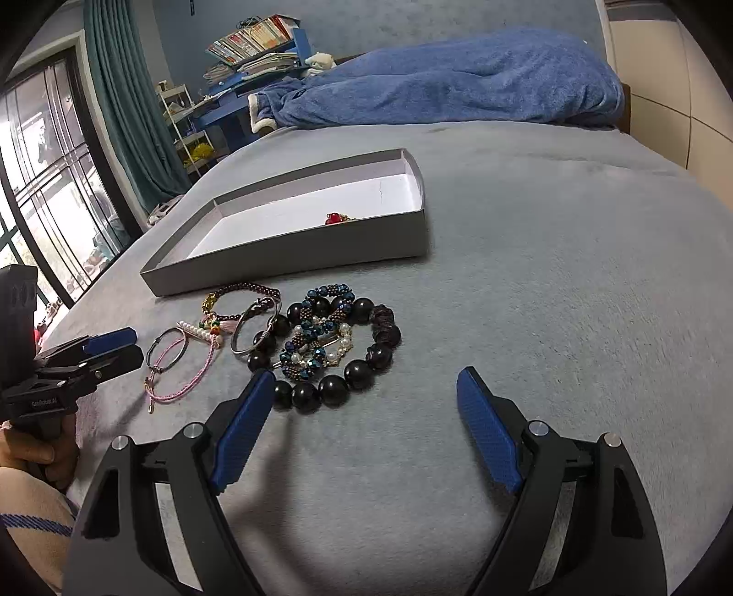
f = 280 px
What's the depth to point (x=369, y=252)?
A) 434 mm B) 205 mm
B) 205 mm
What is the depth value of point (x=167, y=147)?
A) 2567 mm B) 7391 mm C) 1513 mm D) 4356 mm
C) 1513 mm
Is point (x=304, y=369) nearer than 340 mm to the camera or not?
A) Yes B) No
A) Yes
